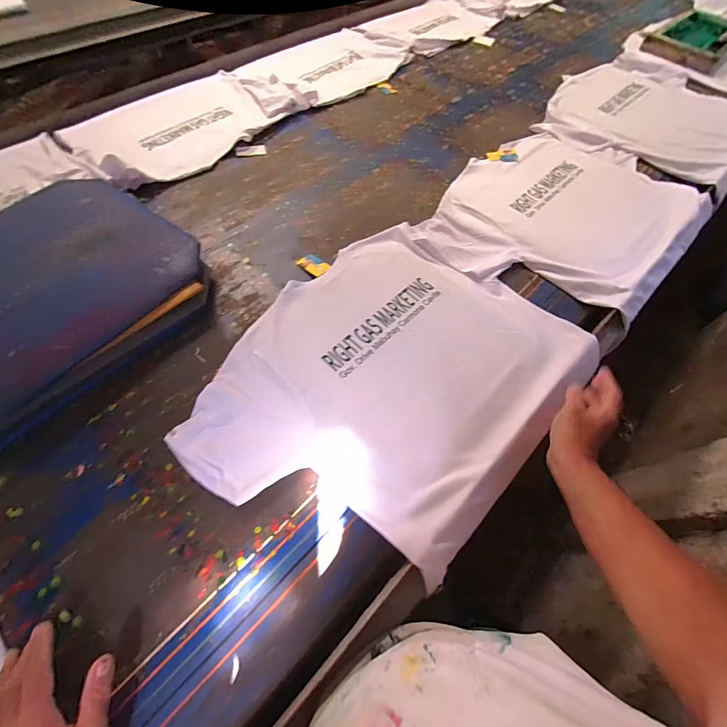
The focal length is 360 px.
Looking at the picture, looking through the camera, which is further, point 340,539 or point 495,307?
point 495,307

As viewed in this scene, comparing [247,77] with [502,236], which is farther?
[247,77]

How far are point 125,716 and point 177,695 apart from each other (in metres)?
0.051

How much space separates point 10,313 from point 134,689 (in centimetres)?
54.4

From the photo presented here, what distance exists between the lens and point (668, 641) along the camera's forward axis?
0.346 m

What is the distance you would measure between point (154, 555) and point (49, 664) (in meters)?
0.125

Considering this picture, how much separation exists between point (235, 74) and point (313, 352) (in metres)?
0.990

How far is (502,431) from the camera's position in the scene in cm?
54.6

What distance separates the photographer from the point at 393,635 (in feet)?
1.406

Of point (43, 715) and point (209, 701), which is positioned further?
point (209, 701)

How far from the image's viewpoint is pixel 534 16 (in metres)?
1.392

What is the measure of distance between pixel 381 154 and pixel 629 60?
0.949 m

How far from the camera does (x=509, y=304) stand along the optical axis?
0.670m

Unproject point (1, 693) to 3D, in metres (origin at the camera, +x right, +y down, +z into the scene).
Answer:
(-0.361, 0.329, 0.362)

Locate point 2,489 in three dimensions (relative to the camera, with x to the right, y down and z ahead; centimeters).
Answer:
(-49.0, 17.1, 49.4)

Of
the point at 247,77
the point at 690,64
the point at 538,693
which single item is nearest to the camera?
the point at 538,693

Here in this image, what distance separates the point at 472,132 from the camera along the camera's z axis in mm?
974

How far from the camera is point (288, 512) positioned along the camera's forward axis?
1.648 feet

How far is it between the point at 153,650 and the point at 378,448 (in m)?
0.353

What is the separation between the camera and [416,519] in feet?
1.555

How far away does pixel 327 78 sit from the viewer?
1047mm

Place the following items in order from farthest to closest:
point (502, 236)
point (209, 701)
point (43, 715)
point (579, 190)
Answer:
point (579, 190) > point (502, 236) > point (209, 701) > point (43, 715)

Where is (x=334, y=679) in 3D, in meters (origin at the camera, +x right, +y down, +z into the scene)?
(-0.033, 0.359, 0.412)
